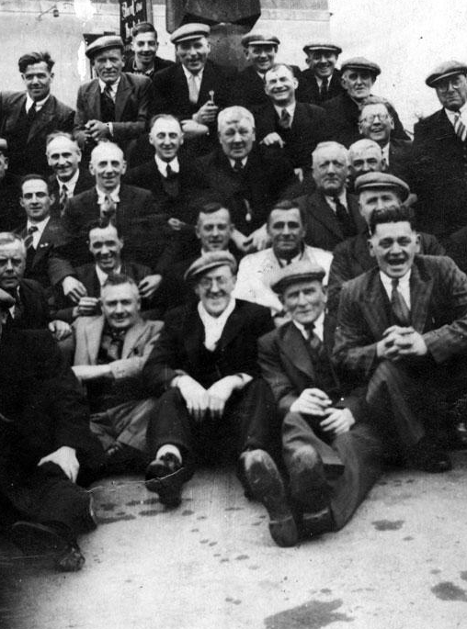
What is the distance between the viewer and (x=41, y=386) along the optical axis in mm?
3297

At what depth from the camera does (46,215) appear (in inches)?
136

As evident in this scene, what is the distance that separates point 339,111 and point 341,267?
70cm

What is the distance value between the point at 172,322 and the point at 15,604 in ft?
4.00

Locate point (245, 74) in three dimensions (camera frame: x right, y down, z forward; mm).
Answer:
(54, -1040, 3569)

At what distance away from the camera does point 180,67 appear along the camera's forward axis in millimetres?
3553

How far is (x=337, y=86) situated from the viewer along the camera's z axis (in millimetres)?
3531

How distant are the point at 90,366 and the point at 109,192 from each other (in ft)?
2.42

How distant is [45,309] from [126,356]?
38 cm

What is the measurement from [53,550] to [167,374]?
80 centimetres

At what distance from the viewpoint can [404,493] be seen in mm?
3264

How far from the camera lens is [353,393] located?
3327 mm

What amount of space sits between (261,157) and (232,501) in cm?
141

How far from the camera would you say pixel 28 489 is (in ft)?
10.6

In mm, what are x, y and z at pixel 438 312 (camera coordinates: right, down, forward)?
(827, -8, 3352)

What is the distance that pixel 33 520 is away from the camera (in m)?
3.20

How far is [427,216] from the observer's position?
3.46 meters

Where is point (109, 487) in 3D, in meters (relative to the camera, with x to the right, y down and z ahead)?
(-0.49, 0.68, 3.31)
